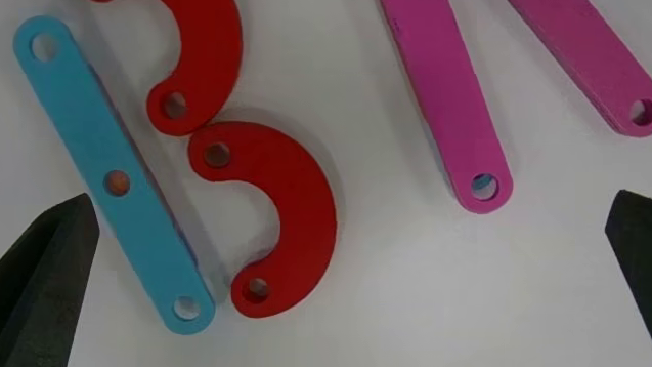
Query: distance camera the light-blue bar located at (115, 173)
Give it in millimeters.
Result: ~231 millimeters
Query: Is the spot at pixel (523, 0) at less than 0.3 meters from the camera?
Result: Yes
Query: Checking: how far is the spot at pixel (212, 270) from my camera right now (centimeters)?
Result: ~24.4 centimeters
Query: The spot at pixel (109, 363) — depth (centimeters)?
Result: ~24.8 centimeters
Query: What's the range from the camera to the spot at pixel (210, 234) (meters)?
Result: ~0.242 meters
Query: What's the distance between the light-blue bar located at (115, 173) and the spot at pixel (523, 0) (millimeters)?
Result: ~150 millimeters
